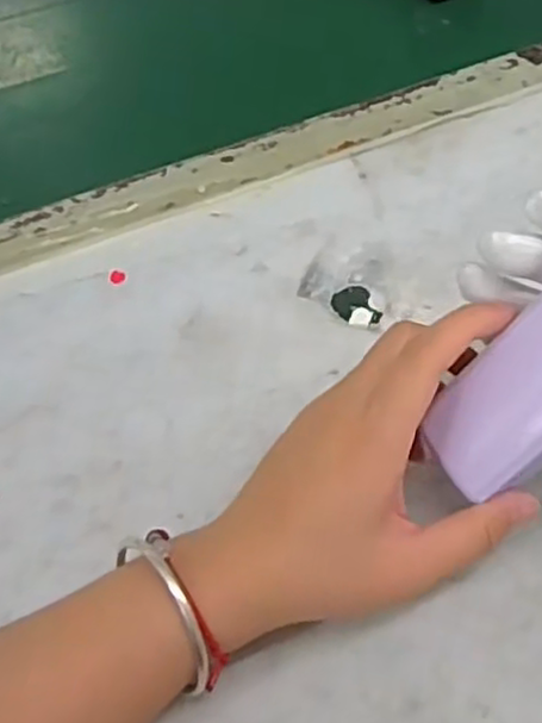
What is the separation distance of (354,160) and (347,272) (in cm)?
7.2

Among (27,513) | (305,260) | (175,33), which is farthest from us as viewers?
(175,33)

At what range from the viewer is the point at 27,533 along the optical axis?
0.366 m

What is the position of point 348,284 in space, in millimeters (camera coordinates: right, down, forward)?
(41, -41, 418)

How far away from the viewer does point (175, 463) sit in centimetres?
37.5

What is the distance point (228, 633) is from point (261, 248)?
204mm

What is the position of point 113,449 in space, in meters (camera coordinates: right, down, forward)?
(-0.072, 0.040, 0.380)

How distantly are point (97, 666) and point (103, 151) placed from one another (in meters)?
0.457

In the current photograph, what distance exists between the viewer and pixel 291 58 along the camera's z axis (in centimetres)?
67.2

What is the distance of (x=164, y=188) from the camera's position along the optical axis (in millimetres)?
459

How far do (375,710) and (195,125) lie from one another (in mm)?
500

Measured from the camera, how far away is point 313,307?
1.349 feet

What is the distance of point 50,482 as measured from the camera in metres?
0.375

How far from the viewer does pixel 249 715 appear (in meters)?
0.324

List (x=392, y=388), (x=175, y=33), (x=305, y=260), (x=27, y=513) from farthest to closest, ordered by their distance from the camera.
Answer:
(x=175, y=33) → (x=305, y=260) → (x=27, y=513) → (x=392, y=388)

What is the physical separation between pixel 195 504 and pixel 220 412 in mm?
44

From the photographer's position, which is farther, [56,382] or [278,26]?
[278,26]

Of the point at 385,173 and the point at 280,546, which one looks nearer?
the point at 280,546

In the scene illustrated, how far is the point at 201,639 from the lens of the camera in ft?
0.965

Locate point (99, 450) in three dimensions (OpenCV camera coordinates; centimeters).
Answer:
(-7.8, 4.0, 38.0)

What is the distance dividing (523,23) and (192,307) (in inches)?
21.52

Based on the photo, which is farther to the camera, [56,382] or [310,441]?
[56,382]

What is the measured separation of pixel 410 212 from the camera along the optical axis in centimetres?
42.9
